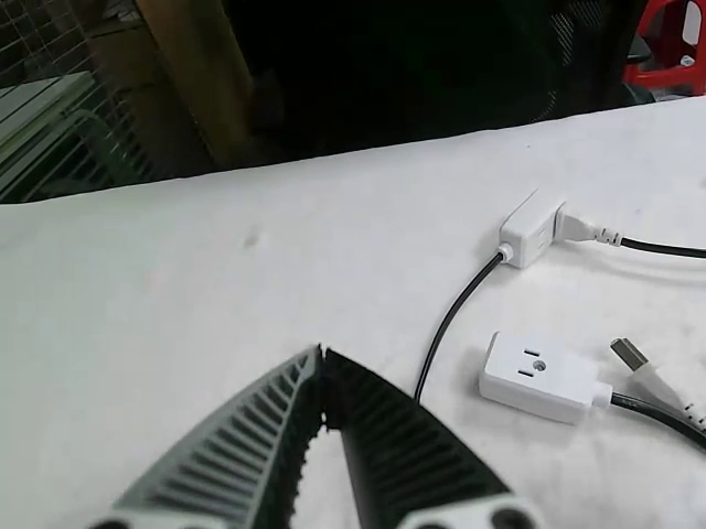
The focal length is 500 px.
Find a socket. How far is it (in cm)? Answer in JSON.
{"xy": [539, 376], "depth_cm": 22.7}
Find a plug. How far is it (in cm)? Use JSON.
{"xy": [639, 357], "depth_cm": 22.8}
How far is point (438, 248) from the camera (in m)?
0.335
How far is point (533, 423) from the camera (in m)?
0.232
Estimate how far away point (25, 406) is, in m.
0.299
